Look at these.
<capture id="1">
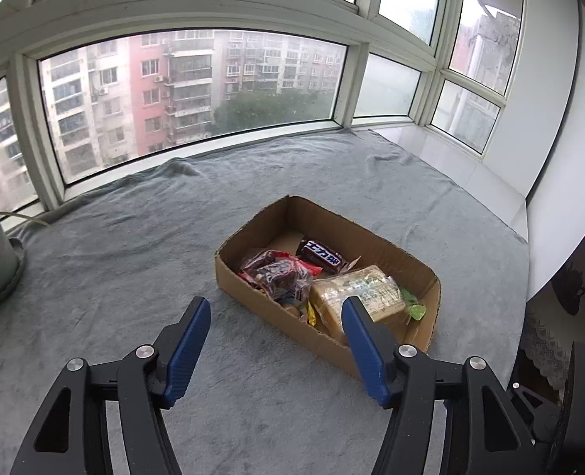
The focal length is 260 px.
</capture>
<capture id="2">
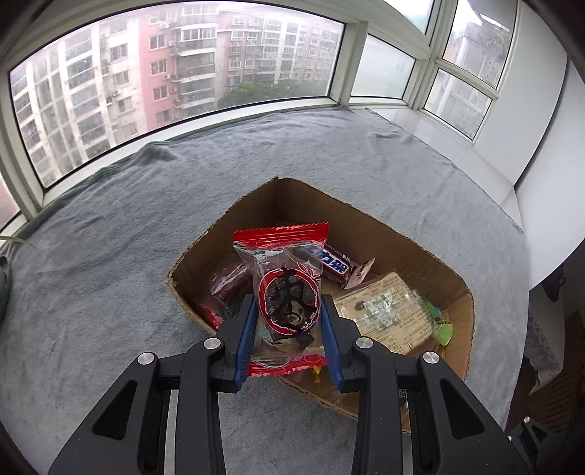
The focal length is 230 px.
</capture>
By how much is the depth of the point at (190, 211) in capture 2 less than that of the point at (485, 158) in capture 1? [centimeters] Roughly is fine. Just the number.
75
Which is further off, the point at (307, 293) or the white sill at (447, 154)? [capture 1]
white sill at (447, 154)
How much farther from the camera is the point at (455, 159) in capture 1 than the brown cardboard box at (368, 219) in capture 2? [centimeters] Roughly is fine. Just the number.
94
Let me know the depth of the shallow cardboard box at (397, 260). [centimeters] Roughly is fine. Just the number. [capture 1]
34
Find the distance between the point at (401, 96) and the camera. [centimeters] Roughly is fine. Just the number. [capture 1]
106
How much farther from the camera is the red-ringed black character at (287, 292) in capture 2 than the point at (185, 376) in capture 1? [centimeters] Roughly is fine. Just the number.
3
